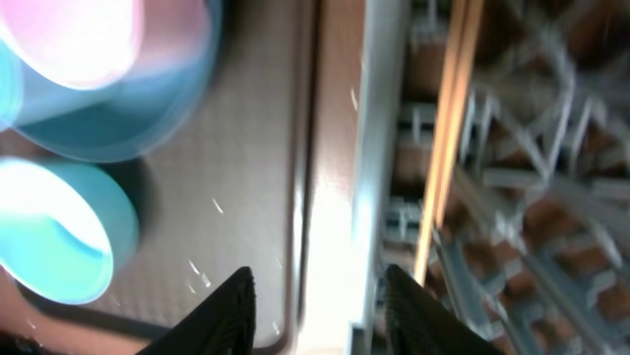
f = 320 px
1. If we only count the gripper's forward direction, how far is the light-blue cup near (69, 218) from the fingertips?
Roughly 17.8 cm ahead of the tips.
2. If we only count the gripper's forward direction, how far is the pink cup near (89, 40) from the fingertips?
Roughly 8.3 cm ahead of the tips.
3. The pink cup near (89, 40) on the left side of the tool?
yes
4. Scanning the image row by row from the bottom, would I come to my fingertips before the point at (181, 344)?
No.
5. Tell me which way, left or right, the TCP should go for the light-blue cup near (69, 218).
From what I can see, left.
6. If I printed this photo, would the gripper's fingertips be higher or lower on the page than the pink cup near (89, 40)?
The gripper's fingertips are lower in the photo.
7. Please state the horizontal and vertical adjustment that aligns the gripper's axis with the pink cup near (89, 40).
The sideways and vertical offset from the gripper's axis to the pink cup near (89, 40) is 10.1 cm to the left and 6.7 cm up.
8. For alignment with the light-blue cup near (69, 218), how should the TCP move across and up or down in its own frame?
You'd move 22.7 cm to the left and 8.7 cm down.
